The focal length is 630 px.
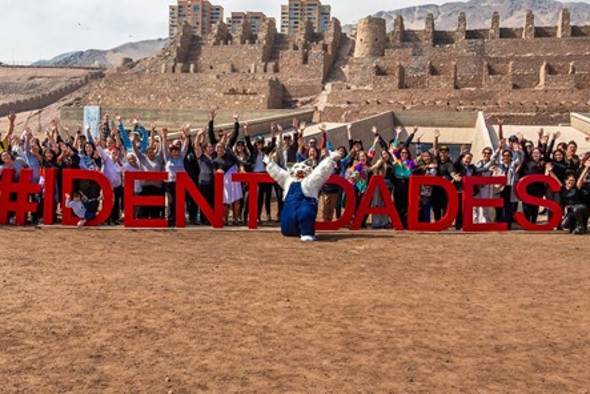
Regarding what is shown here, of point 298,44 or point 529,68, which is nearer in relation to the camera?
point 529,68

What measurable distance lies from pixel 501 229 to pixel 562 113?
25.4 m

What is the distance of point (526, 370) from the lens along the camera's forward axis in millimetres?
5237

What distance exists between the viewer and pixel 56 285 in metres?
7.46

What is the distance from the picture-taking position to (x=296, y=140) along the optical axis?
1333cm

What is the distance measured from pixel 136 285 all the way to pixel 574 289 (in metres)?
5.34

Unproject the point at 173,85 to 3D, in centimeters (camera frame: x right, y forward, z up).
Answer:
(-929, 4870, 854)

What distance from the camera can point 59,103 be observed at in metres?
63.0

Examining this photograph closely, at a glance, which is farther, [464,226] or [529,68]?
[529,68]

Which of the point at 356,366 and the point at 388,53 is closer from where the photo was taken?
the point at 356,366

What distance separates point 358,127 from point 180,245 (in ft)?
58.0

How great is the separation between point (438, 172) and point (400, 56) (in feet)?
149

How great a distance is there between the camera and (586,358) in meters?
5.50

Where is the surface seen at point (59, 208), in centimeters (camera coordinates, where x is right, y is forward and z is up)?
(-484, 1310, -23)

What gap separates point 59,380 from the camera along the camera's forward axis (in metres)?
4.94

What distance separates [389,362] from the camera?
537 centimetres

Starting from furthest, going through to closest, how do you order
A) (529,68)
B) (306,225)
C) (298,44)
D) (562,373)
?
(298,44)
(529,68)
(306,225)
(562,373)

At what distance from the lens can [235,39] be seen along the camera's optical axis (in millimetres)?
64645

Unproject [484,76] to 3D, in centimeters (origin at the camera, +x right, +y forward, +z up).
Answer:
(1220, 4032, 778)

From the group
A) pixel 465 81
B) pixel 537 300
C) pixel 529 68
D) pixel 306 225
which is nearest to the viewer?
pixel 537 300

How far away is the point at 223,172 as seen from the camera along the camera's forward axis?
12078 mm

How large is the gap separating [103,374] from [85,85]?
236ft

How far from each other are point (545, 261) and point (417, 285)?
8.34 feet
